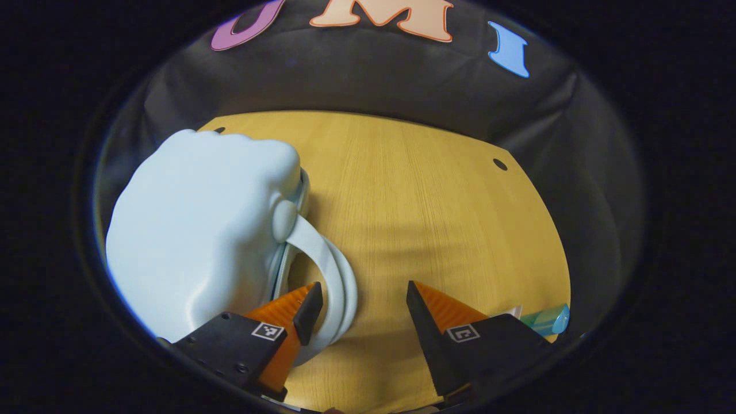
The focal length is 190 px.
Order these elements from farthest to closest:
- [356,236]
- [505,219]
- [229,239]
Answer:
1. [505,219]
2. [356,236]
3. [229,239]

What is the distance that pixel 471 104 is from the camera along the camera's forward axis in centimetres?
39.6

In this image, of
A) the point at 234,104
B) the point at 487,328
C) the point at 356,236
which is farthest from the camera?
the point at 234,104

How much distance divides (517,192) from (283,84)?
70.9 centimetres

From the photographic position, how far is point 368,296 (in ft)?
0.613

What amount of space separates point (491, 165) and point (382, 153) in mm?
311

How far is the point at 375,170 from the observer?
1.032 ft

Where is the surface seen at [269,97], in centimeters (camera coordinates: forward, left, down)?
(39.0, 29.1, -37.9)

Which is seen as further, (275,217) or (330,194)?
(330,194)

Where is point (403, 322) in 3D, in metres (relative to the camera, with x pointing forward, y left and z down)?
(0.170, -0.042, 0.146)

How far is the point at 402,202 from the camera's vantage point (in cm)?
27.9

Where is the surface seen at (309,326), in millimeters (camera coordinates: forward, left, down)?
(97, 39, 89)

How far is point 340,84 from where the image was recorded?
380mm

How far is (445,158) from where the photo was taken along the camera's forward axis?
374 mm

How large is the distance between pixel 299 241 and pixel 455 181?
31.0 cm

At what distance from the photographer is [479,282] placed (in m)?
0.209

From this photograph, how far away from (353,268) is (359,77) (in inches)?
19.35

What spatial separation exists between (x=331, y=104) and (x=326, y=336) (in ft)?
1.856

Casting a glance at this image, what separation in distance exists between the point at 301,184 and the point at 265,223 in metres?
0.072

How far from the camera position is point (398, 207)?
0.888 ft

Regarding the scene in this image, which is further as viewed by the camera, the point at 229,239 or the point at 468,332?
the point at 229,239

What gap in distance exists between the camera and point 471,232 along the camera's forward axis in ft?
0.856

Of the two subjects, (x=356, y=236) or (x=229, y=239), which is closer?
(x=229, y=239)
